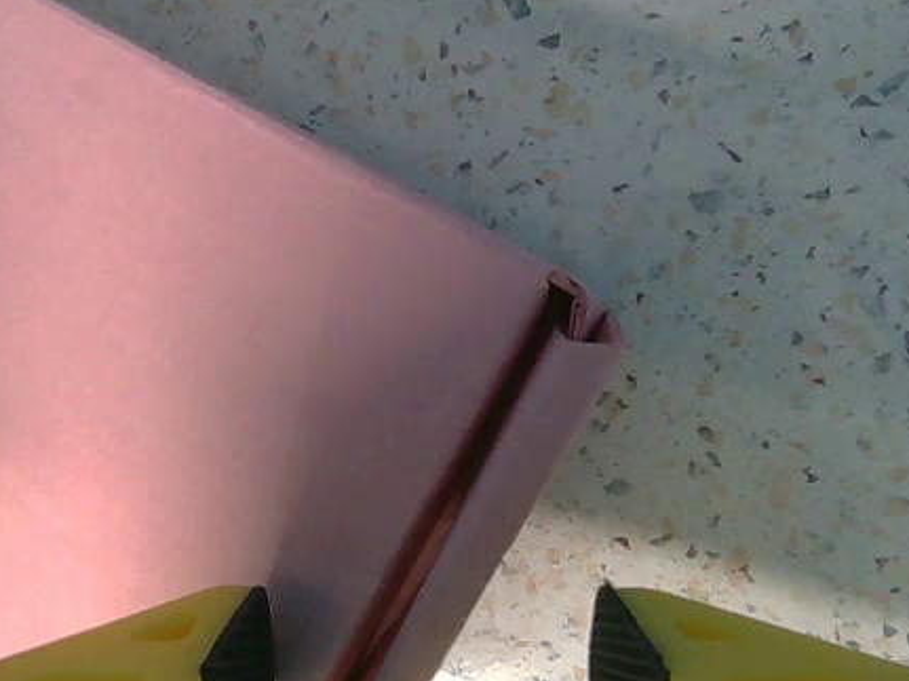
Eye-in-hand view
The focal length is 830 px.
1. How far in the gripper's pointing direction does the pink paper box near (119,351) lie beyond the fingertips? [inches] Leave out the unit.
0.7
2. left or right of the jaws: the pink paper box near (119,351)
left
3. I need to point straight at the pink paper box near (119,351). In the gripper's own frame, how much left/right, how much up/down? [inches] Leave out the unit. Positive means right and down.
-1.5, -1.0
